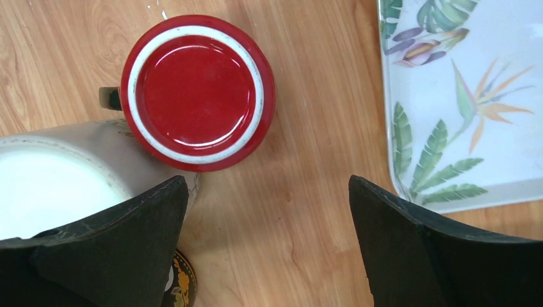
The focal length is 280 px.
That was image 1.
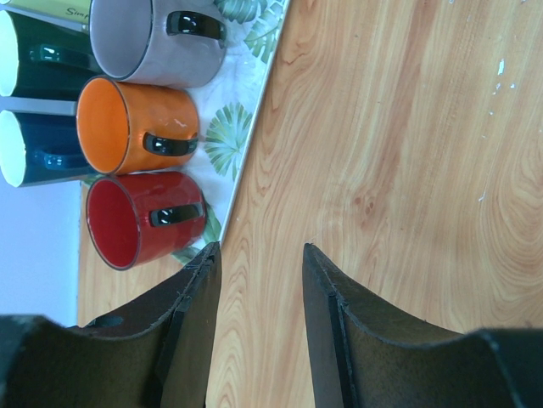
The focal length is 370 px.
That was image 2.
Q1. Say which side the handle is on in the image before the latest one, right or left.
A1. left

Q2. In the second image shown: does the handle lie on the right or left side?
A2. left

